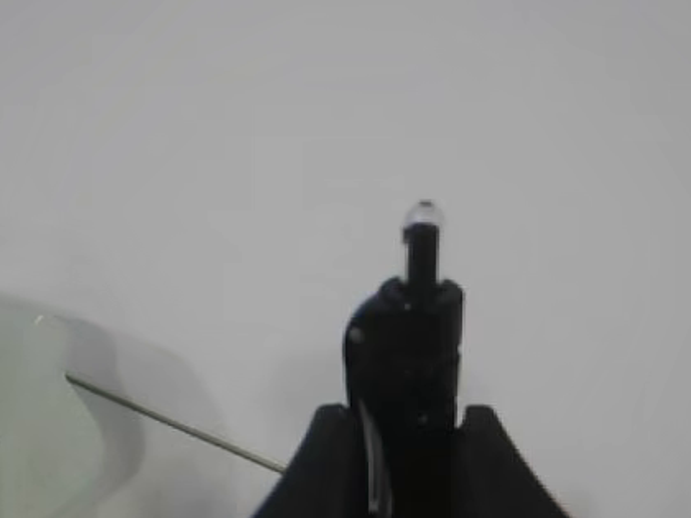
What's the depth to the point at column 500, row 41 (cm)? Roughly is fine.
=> 61
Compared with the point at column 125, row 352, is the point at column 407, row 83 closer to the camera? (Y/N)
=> N
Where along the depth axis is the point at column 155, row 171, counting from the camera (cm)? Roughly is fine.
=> 52
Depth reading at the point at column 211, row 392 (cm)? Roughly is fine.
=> 40
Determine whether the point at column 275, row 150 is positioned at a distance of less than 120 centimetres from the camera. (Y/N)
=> Y
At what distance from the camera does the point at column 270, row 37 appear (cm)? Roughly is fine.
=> 64
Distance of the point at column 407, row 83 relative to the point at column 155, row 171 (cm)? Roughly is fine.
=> 19
